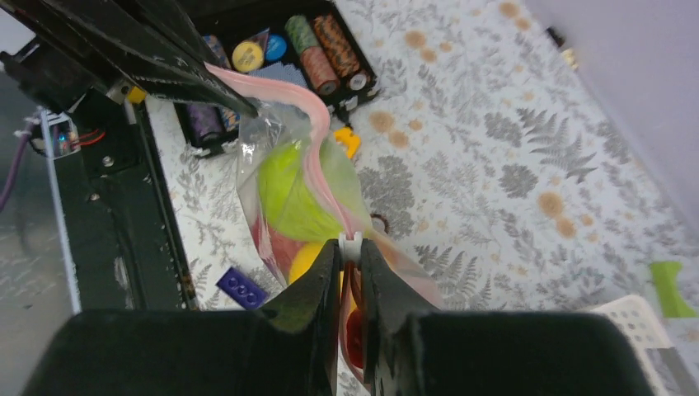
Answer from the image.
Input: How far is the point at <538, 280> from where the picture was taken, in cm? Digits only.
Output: 50.0
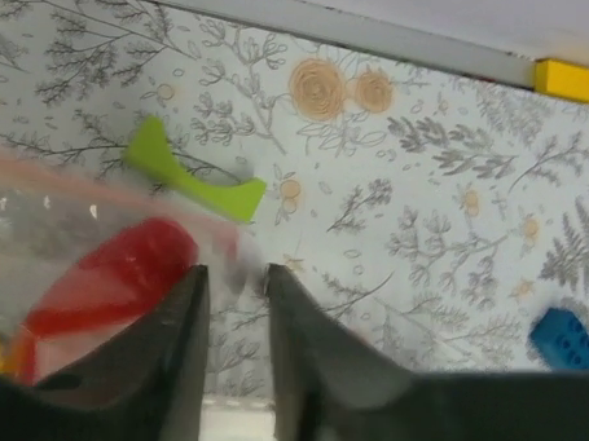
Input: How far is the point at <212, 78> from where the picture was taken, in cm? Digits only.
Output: 32.3
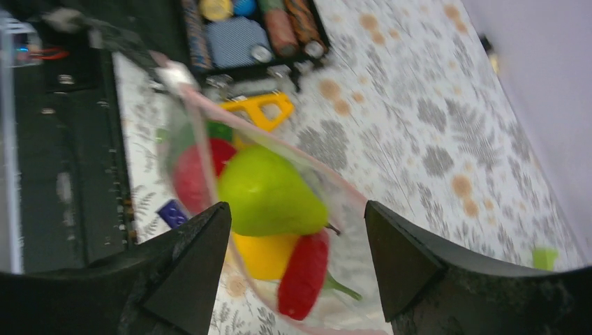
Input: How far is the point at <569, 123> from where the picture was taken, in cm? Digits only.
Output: 53.1
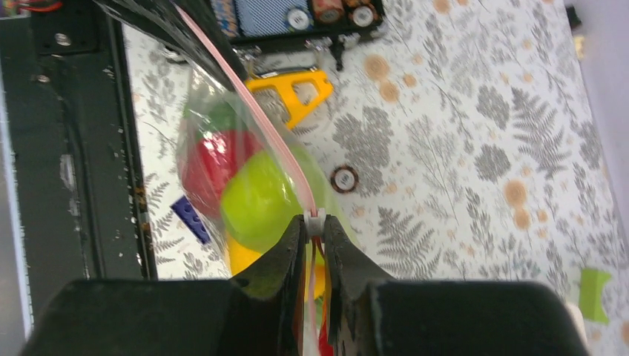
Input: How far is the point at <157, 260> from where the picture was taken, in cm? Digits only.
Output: 39.4
